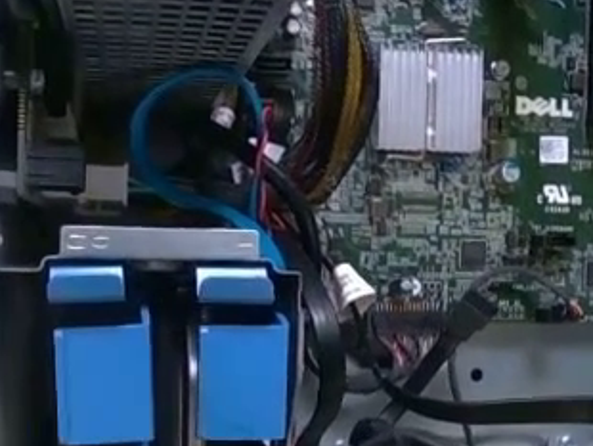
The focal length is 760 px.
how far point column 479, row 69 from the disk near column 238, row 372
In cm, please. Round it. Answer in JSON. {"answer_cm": 20}
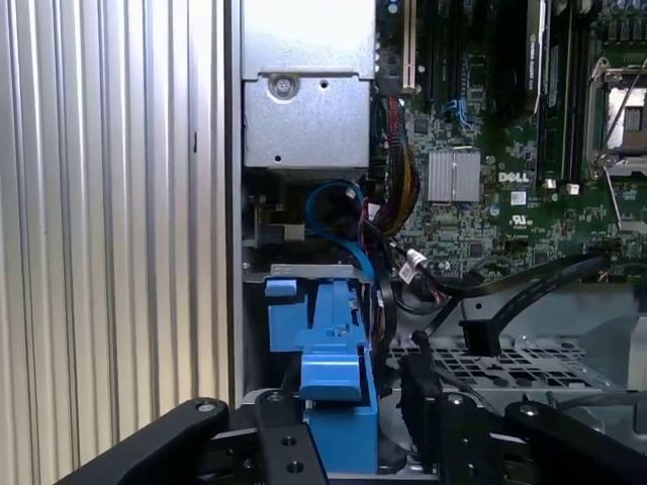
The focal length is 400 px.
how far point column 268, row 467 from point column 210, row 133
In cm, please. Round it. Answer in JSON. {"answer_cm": 34}
